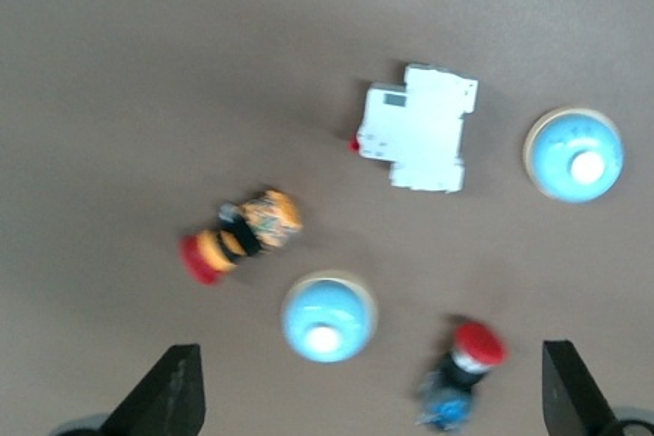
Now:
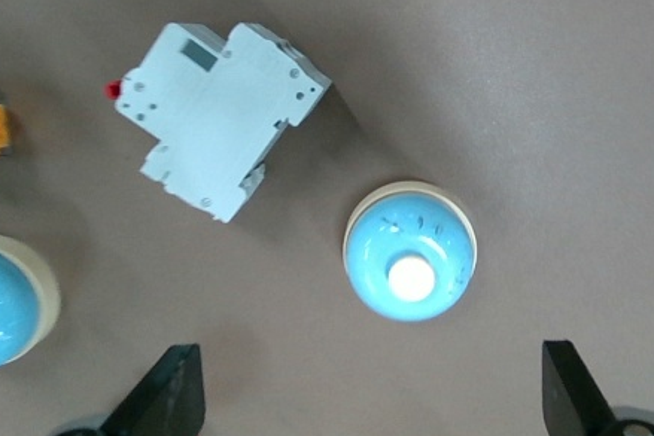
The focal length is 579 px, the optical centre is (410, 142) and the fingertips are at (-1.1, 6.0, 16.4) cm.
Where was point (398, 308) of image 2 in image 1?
[587, 191]
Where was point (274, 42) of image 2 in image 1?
[433, 69]
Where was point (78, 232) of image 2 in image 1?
[363, 247]
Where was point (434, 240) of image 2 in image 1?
[588, 138]
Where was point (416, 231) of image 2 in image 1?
[574, 138]
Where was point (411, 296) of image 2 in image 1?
[593, 178]
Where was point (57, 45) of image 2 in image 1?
[298, 140]
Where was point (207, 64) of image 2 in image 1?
[402, 103]
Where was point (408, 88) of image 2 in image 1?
[522, 53]
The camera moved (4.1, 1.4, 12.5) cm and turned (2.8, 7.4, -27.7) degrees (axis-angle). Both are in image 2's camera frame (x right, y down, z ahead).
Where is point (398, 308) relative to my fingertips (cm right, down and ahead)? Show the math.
In image 1: (587, 191)
Lens distortion: small
With the camera's turn undone = (587, 191) rotated by (-2.8, -7.4, 27.7) degrees = (463, 275)
Shift in x = 463 - 398 = 65 px
Pixels from centre = 463 - 410 = 53 px
Depth = (focal length × move right - pixels from centre × move ahead) / shift = (579 × 4.1 - 53 × 12.5) / 65 = (2373.9 - 662.5) / 65 = 1711.4 / 65 = 26.3 cm
Right of the camera = (x - centre x) × depth / focal length = (398 - 410) × 26.3 / 579 = -0.5 cm
Down from the camera = (y - centre y) × depth / focal length = (308 - 142) × 26.3 / 579 = 7.5 cm
Offset = (right, down, depth) - fingertips = (-0.5, 7.5, 26.3) - (-1.1, 6.0, 16.4) = (0.6, 1.5, 9.9) cm
Between the fingers? no
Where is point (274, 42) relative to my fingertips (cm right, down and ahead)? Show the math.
In image 1: (433, 69)
Lens distortion: small
With the camera's turn undone = (433, 69) rotated by (-2.8, -7.4, 27.7) degrees = (386, 98)
Shift in x = 386 - 274 = 112 px
Pixels from centre = 386 - 410 = -24 px
Depth = (focal length × move right - pixels from centre × move ahead) / shift = (579 × 4.1 - (-24) × 12.5) / 112 = (2373.9 - (-300)) / 112 = 2673.9 / 112 = 23.9 cm
Right of the camera = (x - centre x) × depth / focal length = (274 - 410) × 23.9 / 579 = -5.6 cm
Down from the camera = (y - centre y) × depth / focal length = (42 - 142) × 23.9 / 579 = -4.1 cm
Offset = (right, down, depth) - fingertips = (-5.6, -4.1, 23.9) - (-1.1, 6.0, 16.4) = (-4.5, -10.1, 7.5) cm
Between the fingers? no
